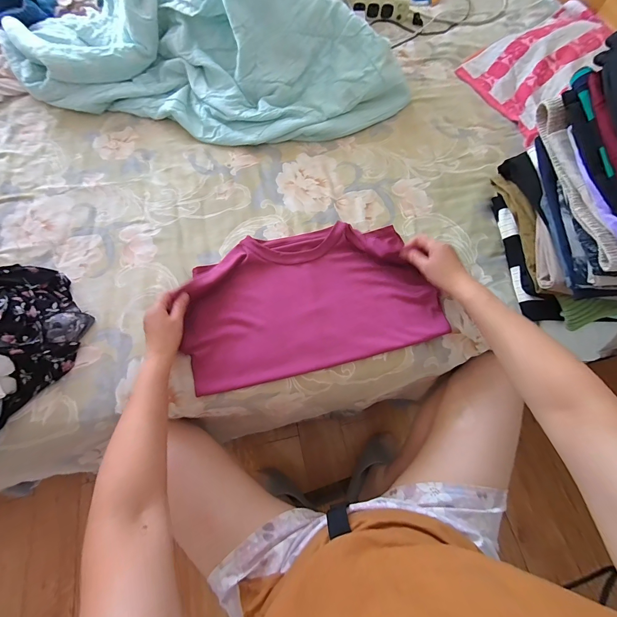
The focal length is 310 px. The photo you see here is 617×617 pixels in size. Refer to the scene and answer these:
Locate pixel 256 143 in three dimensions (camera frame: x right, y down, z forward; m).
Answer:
(-0.125, -0.391, 0.717)

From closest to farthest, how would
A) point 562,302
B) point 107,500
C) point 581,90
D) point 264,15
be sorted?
point 107,500, point 581,90, point 562,302, point 264,15

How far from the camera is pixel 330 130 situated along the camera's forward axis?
29.14 inches

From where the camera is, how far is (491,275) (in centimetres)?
61.9

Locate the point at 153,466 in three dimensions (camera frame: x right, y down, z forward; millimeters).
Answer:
(-195, 197, 378)

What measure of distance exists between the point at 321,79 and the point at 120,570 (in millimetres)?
945

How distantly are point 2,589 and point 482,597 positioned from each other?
3.973 feet

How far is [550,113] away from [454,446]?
22.40 inches

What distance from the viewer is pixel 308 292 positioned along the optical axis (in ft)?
1.905

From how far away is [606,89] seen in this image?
0.414m

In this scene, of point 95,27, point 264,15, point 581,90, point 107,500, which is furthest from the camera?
point 95,27

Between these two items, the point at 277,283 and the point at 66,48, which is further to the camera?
the point at 66,48

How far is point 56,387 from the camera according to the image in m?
0.515

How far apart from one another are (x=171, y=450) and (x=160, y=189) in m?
0.549

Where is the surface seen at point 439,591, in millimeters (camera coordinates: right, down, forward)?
(116, 253, 280)

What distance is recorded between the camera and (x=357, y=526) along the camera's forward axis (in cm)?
43.4

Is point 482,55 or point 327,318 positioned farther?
point 482,55

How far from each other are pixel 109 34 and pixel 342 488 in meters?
1.417

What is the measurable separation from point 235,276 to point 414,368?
37.7cm

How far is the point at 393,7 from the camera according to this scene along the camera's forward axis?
912 mm

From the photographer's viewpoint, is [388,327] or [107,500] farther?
[388,327]

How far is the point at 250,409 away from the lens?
1.814 feet

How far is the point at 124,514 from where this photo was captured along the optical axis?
12.27 inches
